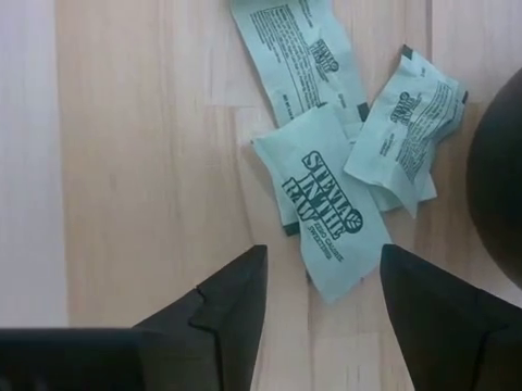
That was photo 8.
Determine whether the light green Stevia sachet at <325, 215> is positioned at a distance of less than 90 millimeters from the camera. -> No.
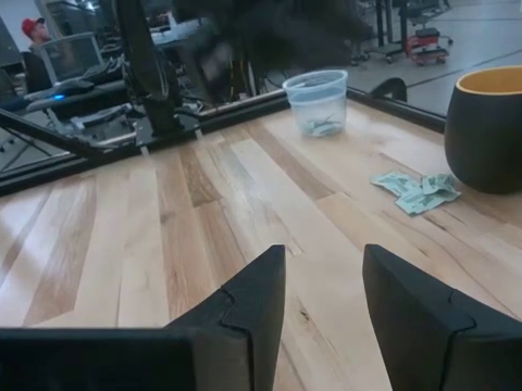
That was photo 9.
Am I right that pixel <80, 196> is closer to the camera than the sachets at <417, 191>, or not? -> No.
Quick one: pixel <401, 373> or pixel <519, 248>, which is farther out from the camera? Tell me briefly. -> Pixel <519, 248>, I'd say.
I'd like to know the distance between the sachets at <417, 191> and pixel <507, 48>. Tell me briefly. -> Around 4025 millimeters, point to point.
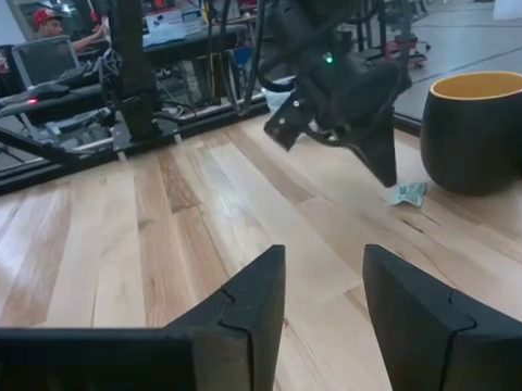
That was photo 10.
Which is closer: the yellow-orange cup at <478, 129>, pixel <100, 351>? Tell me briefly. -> Pixel <100, 351> is in front.
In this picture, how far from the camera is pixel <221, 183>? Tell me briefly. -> Roughly 507 millimeters from the viewpoint.
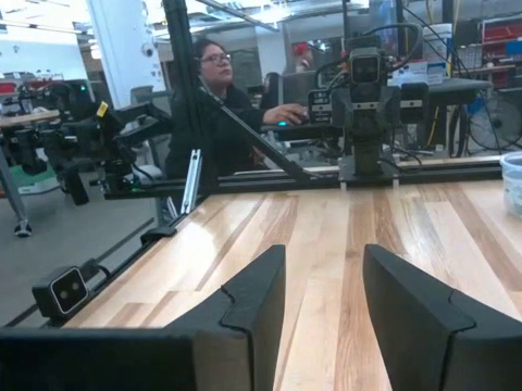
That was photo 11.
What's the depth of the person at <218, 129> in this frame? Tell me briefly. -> 821 millimeters.
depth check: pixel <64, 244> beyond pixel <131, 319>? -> Yes.
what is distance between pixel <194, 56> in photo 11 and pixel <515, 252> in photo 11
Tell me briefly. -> About 685 millimeters, straight-line.
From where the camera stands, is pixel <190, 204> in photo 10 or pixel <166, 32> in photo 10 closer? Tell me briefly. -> Should be pixel <190, 204> in photo 10.
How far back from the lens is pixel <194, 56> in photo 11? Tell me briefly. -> 763 millimeters or so.
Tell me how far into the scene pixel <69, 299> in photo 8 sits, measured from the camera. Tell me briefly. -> It's roughly 116 millimeters from the lens.
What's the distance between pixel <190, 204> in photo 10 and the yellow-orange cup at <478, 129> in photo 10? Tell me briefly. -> roughly 343 millimeters
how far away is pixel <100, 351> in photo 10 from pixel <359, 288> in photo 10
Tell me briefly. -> approx 269 millimeters
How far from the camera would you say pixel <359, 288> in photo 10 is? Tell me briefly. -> I'd estimate 280 millimeters.
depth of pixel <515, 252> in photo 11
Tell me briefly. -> 418 millimeters or so.
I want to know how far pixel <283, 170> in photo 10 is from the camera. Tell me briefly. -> Its depth is about 501 millimeters.
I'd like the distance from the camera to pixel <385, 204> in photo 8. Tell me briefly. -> That's 128 millimeters.
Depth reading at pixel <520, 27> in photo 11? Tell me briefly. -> The depth is 3502 millimeters.
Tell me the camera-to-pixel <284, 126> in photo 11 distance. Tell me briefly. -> The camera is 1298 millimeters from pixel <284, 126> in photo 11.
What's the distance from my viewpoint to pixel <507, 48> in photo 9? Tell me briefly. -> About 3319 millimeters.
